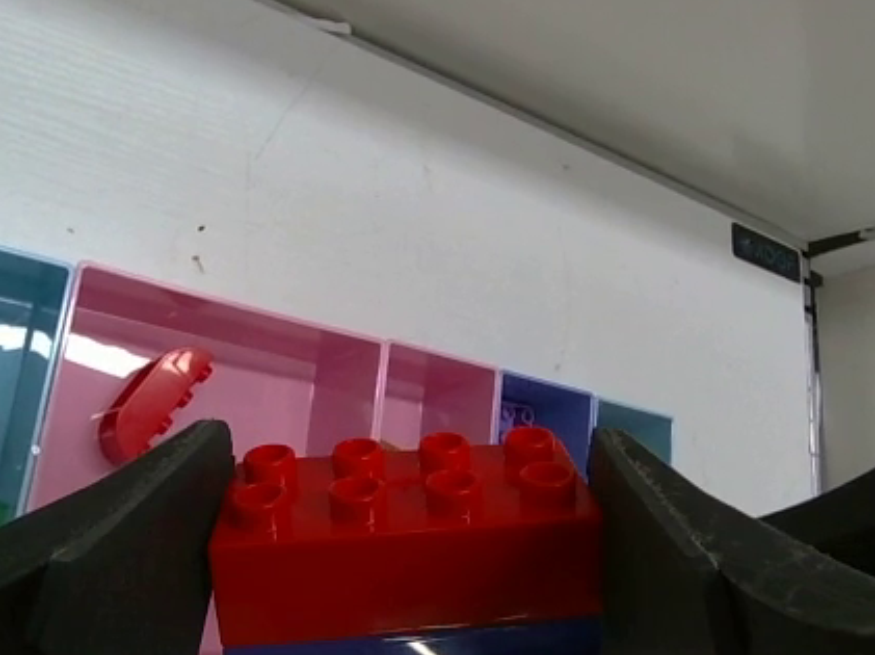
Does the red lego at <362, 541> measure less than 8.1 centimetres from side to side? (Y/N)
Y
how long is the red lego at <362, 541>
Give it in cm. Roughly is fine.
Looks like 6 centimetres.
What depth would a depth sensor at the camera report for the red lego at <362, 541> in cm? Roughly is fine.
13 centimetres.
